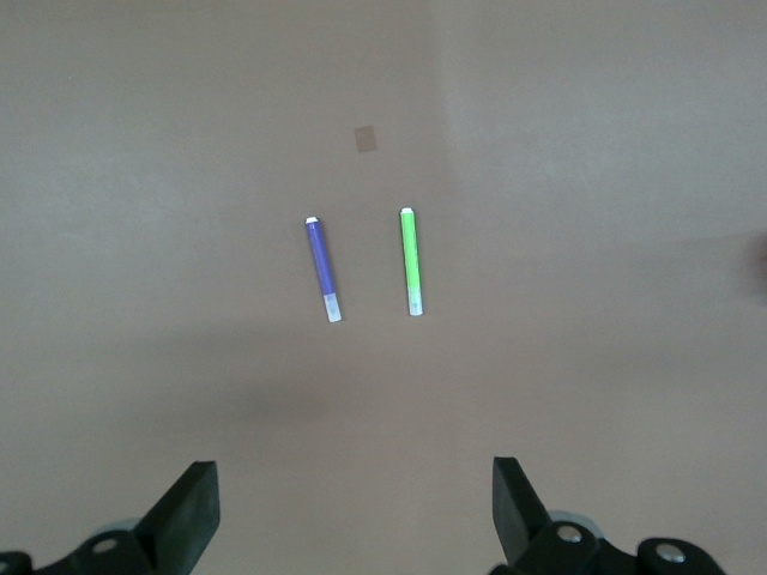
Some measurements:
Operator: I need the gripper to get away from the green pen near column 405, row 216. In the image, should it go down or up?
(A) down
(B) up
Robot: (A)
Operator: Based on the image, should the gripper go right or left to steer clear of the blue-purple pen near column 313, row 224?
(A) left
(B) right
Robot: (B)
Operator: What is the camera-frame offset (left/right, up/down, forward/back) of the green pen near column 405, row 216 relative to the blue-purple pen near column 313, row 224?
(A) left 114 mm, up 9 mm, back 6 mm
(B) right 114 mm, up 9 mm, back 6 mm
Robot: (B)
